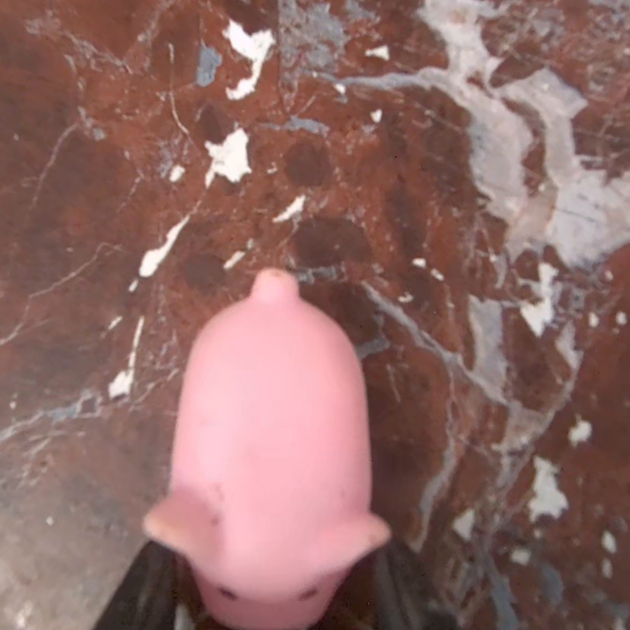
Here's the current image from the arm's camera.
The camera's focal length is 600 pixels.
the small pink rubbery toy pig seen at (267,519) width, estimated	3.5 cm
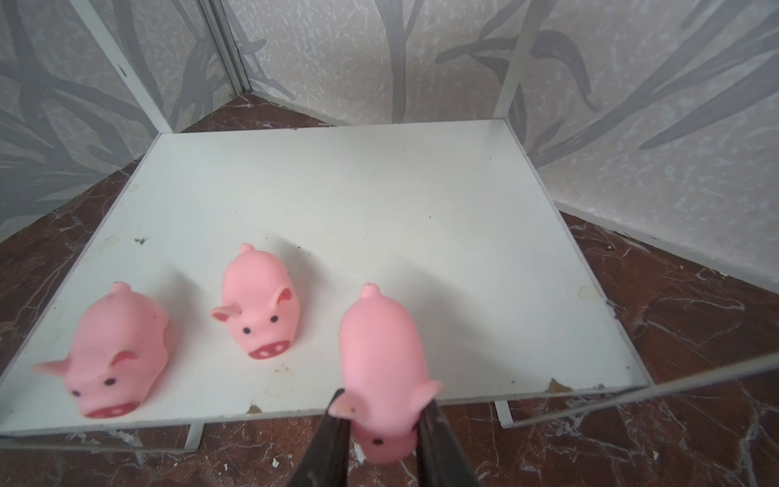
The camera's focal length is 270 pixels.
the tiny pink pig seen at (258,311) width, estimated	3.6 cm
